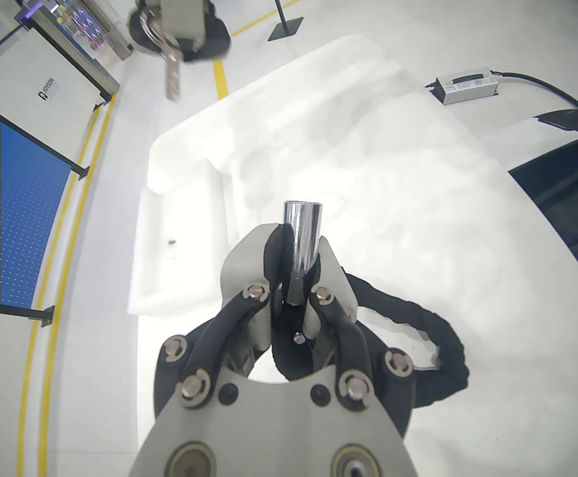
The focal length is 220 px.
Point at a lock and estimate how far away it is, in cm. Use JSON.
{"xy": [301, 235], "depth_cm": 9.8}
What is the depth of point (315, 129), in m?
0.400
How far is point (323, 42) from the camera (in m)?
1.601
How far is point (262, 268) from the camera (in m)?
0.092
